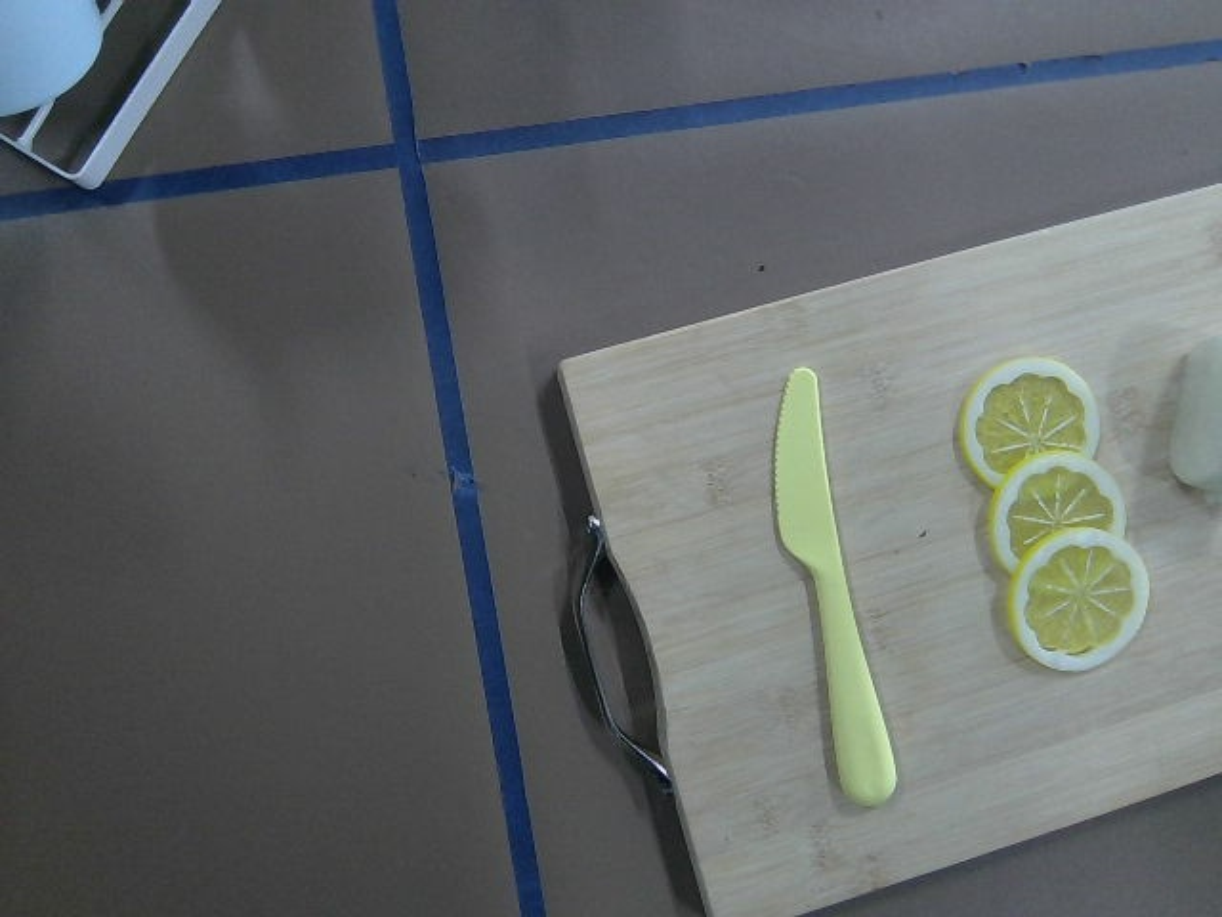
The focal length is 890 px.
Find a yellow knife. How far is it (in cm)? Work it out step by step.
Position in the image: (799, 467)
Edge pixels: (784, 390), (868, 805)
Apparent size = √((868 − 784)² + (805 − 390)²) = 423 px
Actual size ≈ 16.9 cm
Depth = focal length × actual size ÷ apparent size = 890 × 16.9 ÷ 423 = 35.6 cm
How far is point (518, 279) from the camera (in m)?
0.364
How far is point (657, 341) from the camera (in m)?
0.356
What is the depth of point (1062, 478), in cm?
36.3
